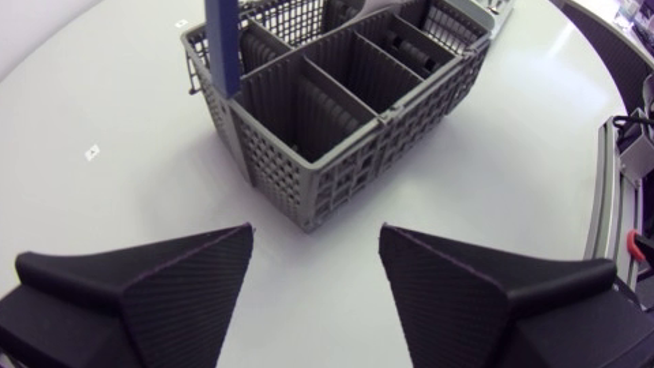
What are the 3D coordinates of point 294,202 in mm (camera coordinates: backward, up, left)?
(-217, -13, 22)

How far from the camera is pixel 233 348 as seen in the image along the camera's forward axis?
0.677 feet

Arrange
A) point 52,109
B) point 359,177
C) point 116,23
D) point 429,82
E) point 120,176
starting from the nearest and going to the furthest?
point 429,82
point 359,177
point 120,176
point 52,109
point 116,23

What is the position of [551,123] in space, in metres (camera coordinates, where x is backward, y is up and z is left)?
(-0.344, 0.076, -0.315)

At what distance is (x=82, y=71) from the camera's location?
32.2cm

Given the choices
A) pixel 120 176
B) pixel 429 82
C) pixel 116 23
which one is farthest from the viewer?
pixel 116 23

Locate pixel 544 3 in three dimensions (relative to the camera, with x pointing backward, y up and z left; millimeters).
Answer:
(-556, 452, -581)

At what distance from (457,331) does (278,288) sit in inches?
7.58

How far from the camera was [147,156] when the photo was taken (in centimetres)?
27.3

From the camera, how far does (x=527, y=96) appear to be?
36.3 centimetres

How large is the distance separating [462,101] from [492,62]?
0.126m

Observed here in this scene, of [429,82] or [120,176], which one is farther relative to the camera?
[120,176]

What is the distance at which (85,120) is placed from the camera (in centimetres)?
28.6

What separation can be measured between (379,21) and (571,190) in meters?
0.307

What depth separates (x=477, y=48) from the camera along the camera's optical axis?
0.233 m

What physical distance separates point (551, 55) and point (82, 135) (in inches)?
29.56

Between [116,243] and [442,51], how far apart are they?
13.46 inches

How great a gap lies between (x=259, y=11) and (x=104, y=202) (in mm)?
235

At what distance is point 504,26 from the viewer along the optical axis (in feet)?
1.471

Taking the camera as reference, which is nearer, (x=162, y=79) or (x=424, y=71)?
(x=424, y=71)

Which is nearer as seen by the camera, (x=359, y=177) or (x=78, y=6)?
(x=359, y=177)

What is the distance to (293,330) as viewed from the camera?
218 millimetres

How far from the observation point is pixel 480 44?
0.776 feet
